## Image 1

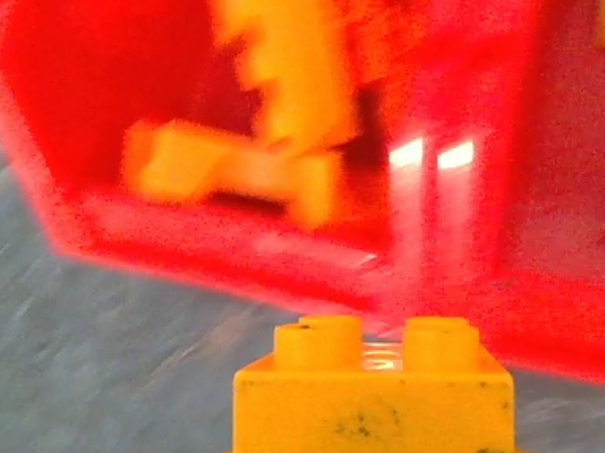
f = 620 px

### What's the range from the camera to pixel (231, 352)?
Approximately 20.6 cm

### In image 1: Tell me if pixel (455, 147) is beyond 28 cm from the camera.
No

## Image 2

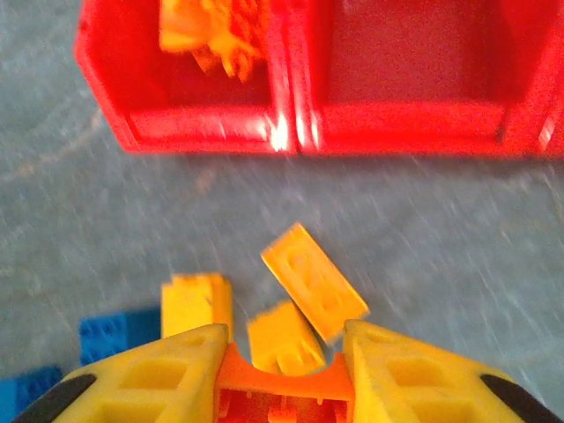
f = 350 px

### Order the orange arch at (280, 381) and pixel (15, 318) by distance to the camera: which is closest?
The orange arch at (280, 381)

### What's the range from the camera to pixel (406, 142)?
Approximately 18.5 cm

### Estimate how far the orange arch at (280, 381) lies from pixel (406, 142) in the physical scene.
Approximately 14.4 cm

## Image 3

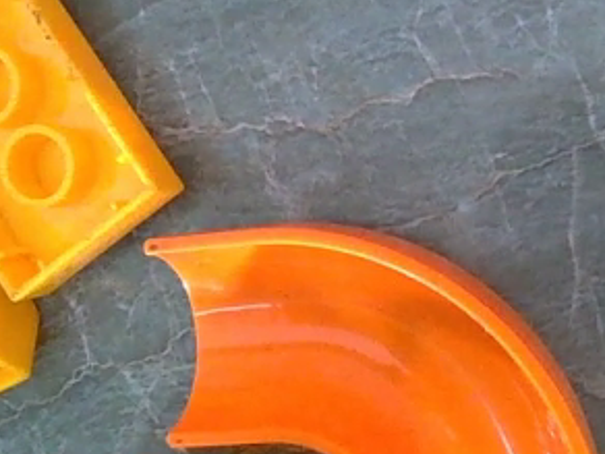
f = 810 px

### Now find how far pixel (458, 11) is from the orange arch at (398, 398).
Approximately 6.2 cm

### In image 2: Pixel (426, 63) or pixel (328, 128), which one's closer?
Pixel (328, 128)

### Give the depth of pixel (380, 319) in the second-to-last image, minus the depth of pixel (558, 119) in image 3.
8.2 cm

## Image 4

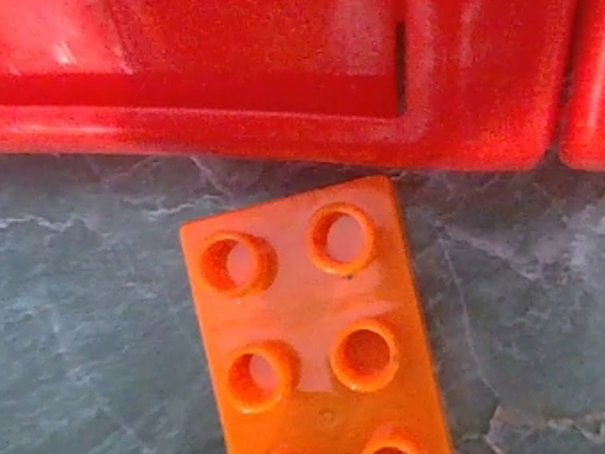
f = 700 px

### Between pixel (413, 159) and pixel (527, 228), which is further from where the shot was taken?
Pixel (527, 228)

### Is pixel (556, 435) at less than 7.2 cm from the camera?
No

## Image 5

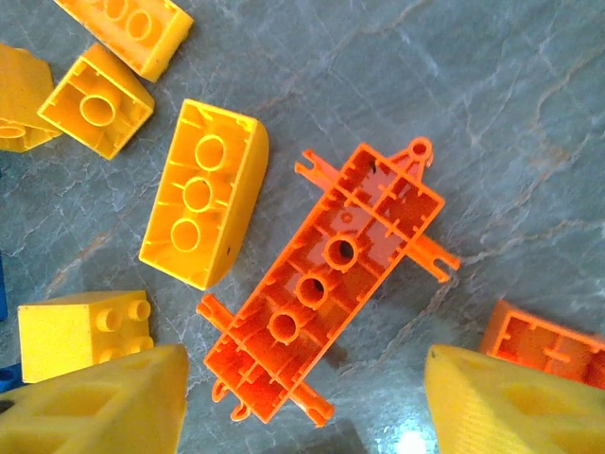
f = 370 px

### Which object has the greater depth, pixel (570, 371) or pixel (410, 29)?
Pixel (410, 29)

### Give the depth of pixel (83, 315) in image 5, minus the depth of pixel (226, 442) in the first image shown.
-6.0 cm

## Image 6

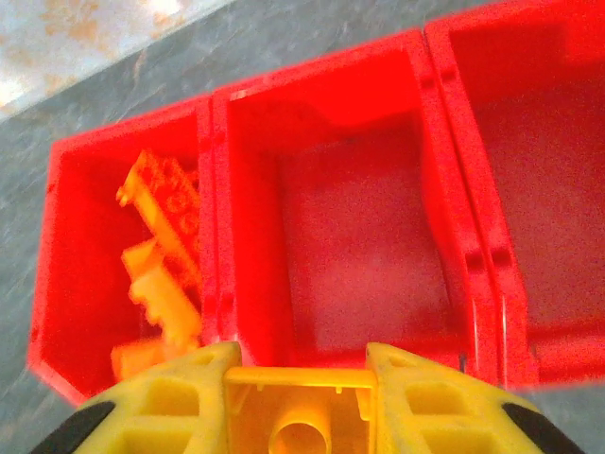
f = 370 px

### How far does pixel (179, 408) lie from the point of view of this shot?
Approximately 6.7 cm

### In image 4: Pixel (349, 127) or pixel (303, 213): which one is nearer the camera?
Pixel (349, 127)

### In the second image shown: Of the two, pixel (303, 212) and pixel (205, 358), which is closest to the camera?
Pixel (205, 358)

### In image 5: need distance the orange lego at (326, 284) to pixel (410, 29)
Approximately 9.6 cm

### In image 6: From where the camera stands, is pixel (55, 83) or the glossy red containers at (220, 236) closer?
The glossy red containers at (220, 236)

